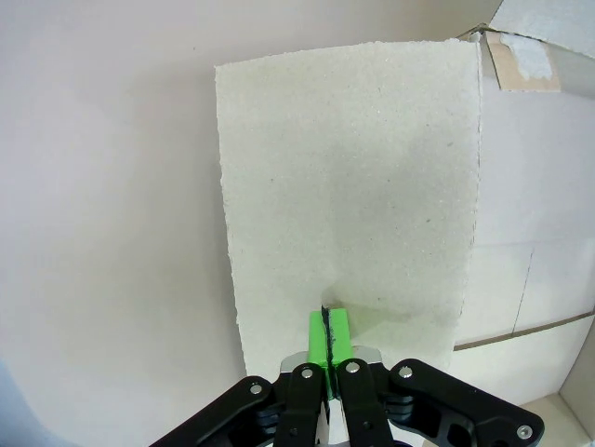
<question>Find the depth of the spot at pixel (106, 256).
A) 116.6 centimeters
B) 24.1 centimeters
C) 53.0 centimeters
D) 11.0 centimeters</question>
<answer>B</answer>
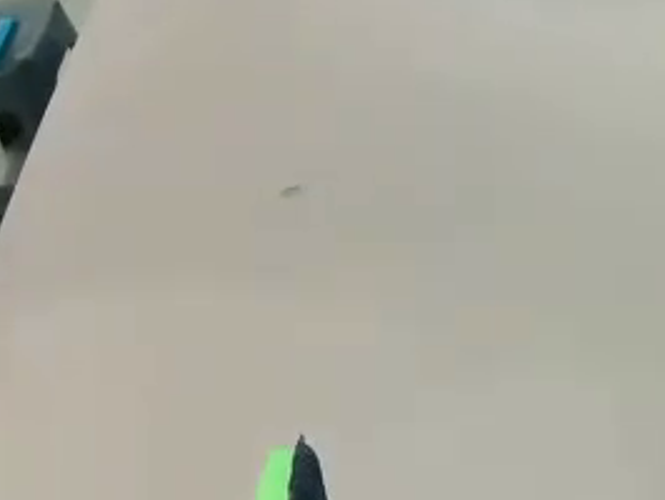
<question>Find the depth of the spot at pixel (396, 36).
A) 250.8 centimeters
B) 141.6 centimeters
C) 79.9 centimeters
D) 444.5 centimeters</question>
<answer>C</answer>
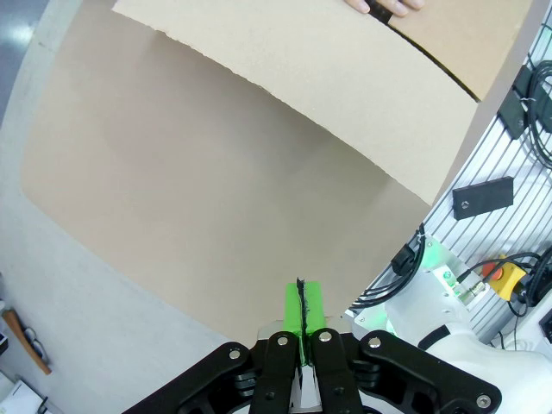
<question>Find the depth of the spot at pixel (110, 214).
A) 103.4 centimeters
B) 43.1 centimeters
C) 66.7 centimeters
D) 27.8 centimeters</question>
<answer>B</answer>
